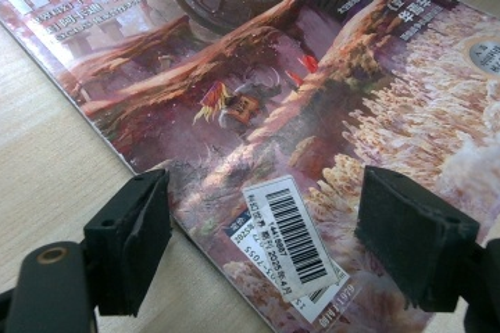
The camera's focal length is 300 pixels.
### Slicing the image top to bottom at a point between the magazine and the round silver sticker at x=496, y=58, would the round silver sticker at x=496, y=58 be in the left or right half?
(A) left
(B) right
B

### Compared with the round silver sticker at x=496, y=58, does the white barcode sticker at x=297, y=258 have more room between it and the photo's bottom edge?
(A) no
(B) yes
A

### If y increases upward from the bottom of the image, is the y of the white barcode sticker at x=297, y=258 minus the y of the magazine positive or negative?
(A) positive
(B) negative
B

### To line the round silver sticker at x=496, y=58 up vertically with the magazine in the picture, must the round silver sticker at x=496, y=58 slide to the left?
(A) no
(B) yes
B

